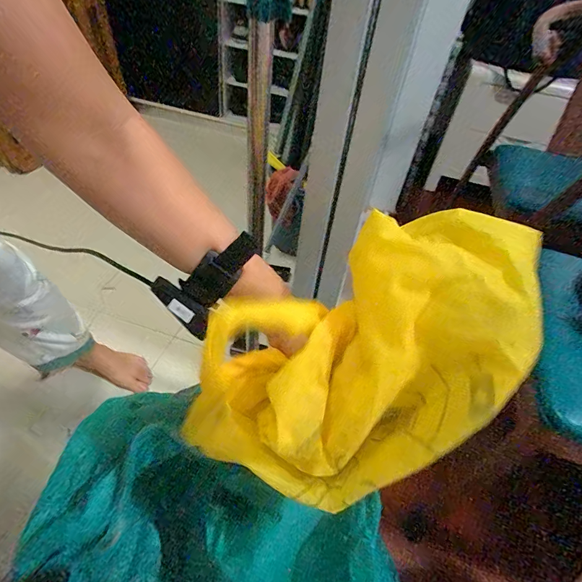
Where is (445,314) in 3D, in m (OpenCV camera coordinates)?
(0.104, 0.016, 0.237)

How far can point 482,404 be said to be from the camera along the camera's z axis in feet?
0.757

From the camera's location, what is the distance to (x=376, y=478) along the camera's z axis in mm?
257

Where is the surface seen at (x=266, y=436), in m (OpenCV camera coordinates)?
(-0.020, 0.121, 0.294)

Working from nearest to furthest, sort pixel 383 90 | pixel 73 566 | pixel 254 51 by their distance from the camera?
1. pixel 73 566
2. pixel 383 90
3. pixel 254 51

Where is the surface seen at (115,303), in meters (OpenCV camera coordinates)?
(-0.481, 0.033, 0.969)

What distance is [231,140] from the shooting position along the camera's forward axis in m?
1.605

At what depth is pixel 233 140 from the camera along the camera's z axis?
159.4cm

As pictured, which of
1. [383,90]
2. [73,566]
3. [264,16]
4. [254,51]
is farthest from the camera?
[254,51]

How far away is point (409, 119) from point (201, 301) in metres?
1.127

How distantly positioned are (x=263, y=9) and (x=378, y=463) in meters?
1.581

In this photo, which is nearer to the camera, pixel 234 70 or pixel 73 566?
pixel 73 566

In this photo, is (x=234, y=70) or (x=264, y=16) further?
(x=234, y=70)

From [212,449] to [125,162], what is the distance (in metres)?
0.256

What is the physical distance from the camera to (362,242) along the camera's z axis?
291 millimetres

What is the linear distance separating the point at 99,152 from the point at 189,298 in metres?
0.135

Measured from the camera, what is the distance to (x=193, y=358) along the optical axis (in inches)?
37.42

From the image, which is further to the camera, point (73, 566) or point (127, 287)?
point (127, 287)

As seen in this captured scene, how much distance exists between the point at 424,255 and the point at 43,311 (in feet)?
2.219

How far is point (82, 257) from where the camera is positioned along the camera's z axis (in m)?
0.968

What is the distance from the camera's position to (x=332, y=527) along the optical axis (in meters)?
0.334

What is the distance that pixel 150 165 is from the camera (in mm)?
279

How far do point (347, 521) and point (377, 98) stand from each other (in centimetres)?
102.6
